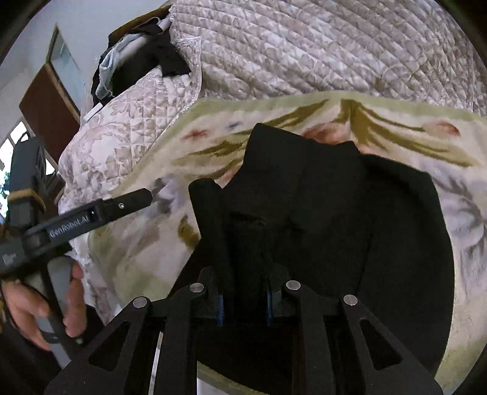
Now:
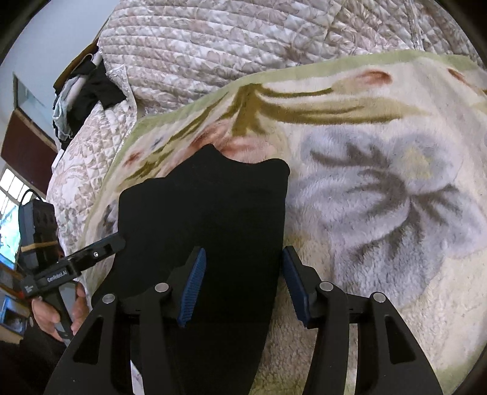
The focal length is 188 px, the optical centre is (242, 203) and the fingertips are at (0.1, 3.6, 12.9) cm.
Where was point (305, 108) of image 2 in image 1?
[411, 139]
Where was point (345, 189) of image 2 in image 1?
[457, 209]
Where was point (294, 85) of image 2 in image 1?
[390, 114]
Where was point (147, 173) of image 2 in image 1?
[228, 154]
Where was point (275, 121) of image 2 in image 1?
[390, 142]
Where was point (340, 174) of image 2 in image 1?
[451, 197]
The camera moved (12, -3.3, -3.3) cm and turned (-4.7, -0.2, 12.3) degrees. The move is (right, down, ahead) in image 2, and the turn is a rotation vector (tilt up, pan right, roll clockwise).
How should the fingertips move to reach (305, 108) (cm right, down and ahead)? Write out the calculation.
Same point in image 1: (411, 139)
Lens distortion: too large to triangulate
Depth by eye ≈ 17.5 cm
Right of the camera ≈ 6.8 cm
Down from the camera ≈ -10.3 cm
From the fingertips = (right, down, depth) - fingertips = (6.8, -10.3, 17.5) - (0.1, 3.6, 12.9) = (6.7, -13.9, 4.6) cm
Is that point where the fingertips would close? no
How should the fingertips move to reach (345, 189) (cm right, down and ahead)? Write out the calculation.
Same point in image 1: (457, 209)
Lens distortion: too large to triangulate
Depth by eye ≈ 11.0 cm
Right of the camera ≈ 6.7 cm
Down from the camera ≈ -0.9 cm
From the fingertips = (right, down, depth) - fingertips = (6.7, -0.9, 11.0) - (0.1, 3.6, 12.9) = (6.6, -4.5, -1.9) cm
Is that point where the fingertips would close? no
